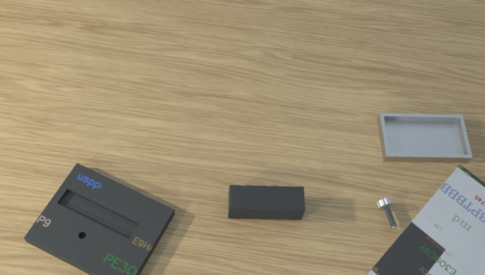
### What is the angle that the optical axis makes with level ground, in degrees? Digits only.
60

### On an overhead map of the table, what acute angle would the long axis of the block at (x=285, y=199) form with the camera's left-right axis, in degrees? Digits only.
0

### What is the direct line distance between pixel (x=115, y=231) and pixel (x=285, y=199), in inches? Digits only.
6.0

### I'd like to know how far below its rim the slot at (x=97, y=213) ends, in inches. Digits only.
0.2

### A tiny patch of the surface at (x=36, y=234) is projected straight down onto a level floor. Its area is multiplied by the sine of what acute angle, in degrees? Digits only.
90

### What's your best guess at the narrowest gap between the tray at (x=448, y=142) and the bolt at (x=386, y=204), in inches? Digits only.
1.7

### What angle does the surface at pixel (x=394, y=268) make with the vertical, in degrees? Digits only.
90

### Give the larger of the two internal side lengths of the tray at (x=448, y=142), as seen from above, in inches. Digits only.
3.1

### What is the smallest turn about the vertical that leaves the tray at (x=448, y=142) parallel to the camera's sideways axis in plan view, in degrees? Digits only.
1

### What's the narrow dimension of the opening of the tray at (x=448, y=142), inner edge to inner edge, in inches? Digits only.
1.7

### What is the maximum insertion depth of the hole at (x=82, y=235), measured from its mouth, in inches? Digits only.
0.3

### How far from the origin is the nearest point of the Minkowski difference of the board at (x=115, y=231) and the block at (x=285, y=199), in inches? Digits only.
1.9

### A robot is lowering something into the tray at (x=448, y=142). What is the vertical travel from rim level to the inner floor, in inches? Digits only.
0.3

